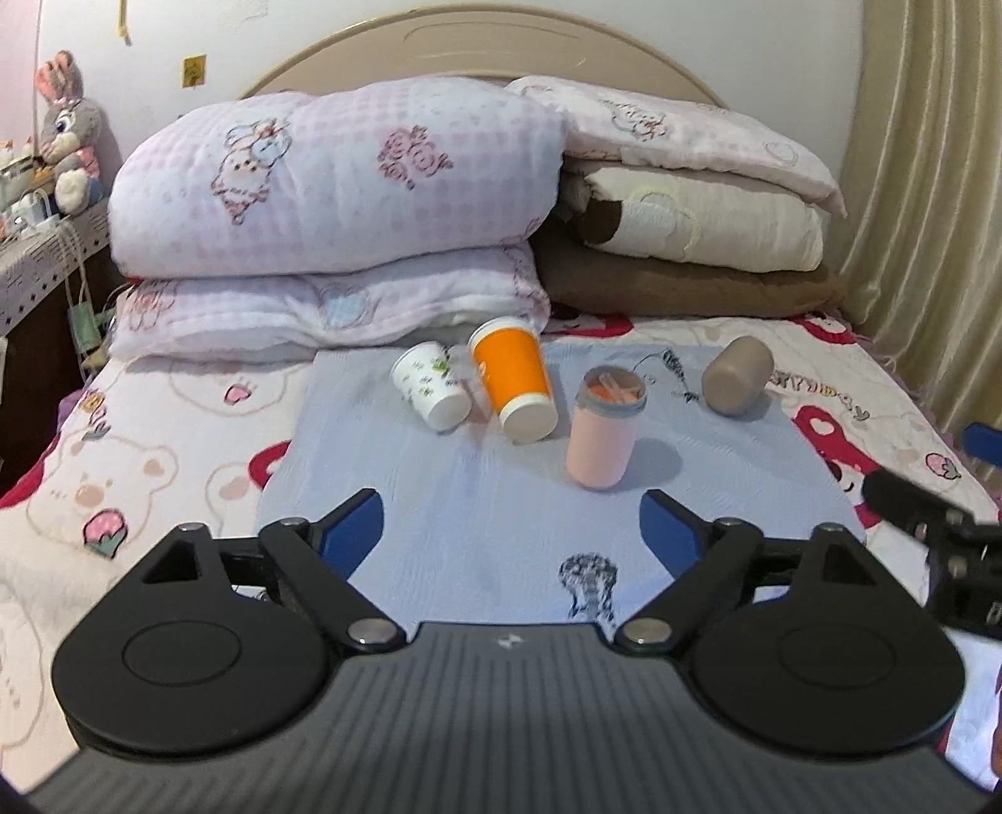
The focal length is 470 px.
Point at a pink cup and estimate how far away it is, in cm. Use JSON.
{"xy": [607, 414], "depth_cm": 38.6}
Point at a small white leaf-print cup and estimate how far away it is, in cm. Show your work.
Pixel: (423, 377)
Edges: (411, 349), (451, 428)
Apparent span = sqrt((451 - 411)^2 + (428 - 349)^2) = 89 px
Actual span: about 9.9 cm
Depth = focal length * actual span / apparent span = 470 * 9.9 / 89 = 52.3 cm
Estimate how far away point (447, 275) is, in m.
0.588
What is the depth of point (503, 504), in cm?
43.1
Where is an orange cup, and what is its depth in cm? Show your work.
Pixel: (506, 351)
Edges: (487, 391), (545, 368)
Apparent span = sqrt((545 - 487)^2 + (391 - 368)^2) = 62 px
Actual span: about 6.8 cm
Depth = focal length * actual span / apparent span = 470 * 6.8 / 62 = 51.5 cm
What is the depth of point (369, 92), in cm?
52.3
